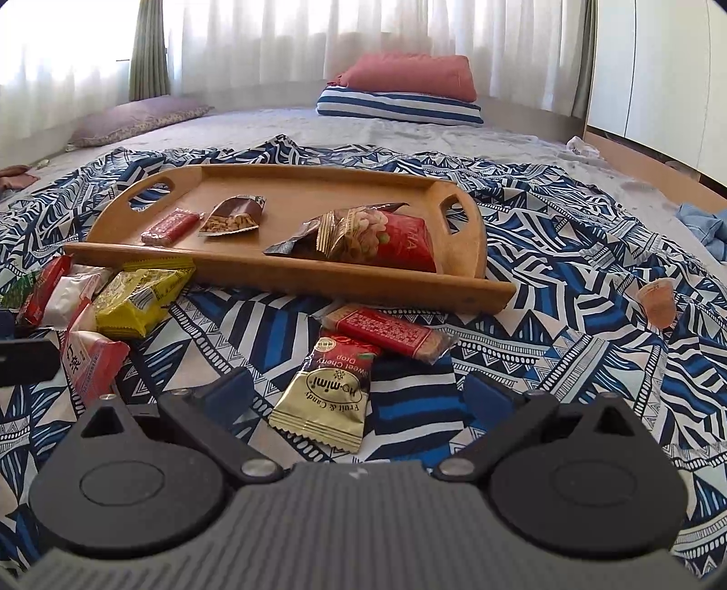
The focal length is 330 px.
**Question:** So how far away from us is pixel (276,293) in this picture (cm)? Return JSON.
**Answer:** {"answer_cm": 22.5}

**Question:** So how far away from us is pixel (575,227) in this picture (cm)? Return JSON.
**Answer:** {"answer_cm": 32.5}

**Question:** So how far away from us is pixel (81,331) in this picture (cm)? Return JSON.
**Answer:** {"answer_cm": 13.4}

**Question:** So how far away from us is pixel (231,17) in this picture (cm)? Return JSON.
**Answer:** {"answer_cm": 121.0}

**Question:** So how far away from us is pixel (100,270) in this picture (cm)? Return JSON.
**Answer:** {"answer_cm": 20.3}

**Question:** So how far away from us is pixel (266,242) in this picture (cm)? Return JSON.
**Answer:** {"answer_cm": 27.4}

